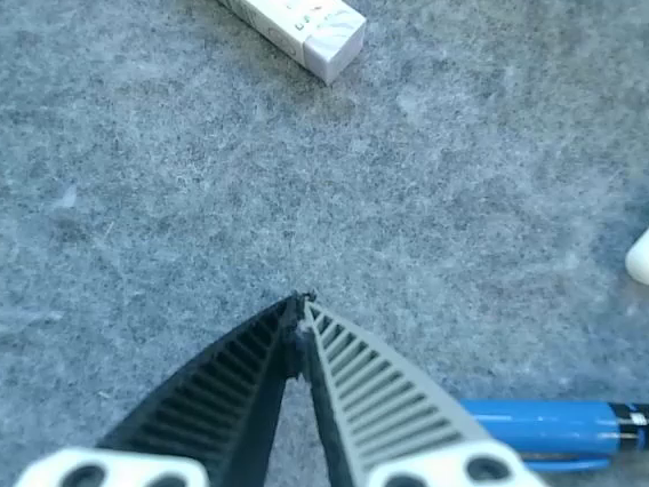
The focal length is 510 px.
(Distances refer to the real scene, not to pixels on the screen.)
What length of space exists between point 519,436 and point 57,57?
0.167m

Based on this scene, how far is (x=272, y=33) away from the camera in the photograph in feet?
0.490

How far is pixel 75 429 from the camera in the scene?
0.466 ft

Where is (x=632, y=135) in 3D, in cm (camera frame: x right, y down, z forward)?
(8.9, -3.1, 15.1)

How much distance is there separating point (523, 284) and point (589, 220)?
0.026m

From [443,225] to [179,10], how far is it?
0.337ft

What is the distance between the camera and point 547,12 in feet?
0.507

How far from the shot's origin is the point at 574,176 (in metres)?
0.149

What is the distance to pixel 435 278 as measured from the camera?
146 mm

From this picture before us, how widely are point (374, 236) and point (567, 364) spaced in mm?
63

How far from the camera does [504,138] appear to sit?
0.151 m

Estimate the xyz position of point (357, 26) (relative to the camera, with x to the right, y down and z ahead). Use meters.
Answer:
(0.009, -0.059, 0.141)

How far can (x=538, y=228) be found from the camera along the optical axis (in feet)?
0.485

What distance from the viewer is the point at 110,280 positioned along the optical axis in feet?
0.482

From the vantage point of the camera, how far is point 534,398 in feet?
0.466

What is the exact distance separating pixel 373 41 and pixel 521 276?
0.081 m

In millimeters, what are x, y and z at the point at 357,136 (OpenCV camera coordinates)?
(10, -31, 151)

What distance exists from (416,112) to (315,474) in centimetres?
10.5
